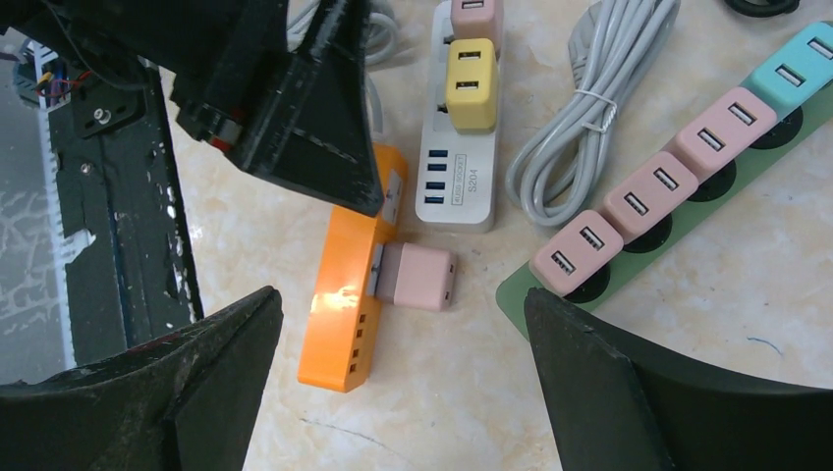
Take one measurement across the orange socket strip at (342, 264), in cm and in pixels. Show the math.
Actual size ≈ 3.6 cm
Opposite edges: (321, 260), (378, 271)
Size in the image = sqrt((378 - 321)^2 + (271 - 260)^2) = 58 px
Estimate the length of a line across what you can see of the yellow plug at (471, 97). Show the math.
Actual size ≈ 5.2 cm
Opposite edges: (470, 132), (473, 39)
Size in the image = sqrt((473 - 470)^2 + (132 - 39)^2) = 93 px
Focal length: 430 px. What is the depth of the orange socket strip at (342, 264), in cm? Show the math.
Depth = focal length * actual size / size in the image = 430 * 3.6 / 58 = 26.7 cm
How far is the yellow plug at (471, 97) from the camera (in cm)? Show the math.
Depth = focal length * actual size / size in the image = 430 * 5.2 / 93 = 24.0 cm
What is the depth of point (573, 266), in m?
0.203
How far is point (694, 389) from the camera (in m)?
0.062
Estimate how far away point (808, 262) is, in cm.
24.5
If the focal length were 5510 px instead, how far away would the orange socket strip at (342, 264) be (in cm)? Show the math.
Depth = focal length * actual size / size in the image = 5510 * 3.6 / 58 = 342.0 cm
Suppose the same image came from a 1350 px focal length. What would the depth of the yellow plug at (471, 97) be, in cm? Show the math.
Depth = focal length * actual size / size in the image = 1350 * 5.2 / 93 = 75.5 cm
